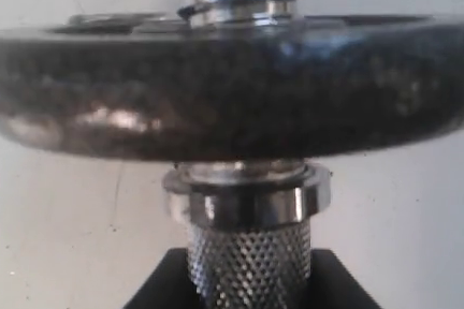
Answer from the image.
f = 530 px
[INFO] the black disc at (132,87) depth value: 6 cm.
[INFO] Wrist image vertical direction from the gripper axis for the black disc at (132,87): Up.
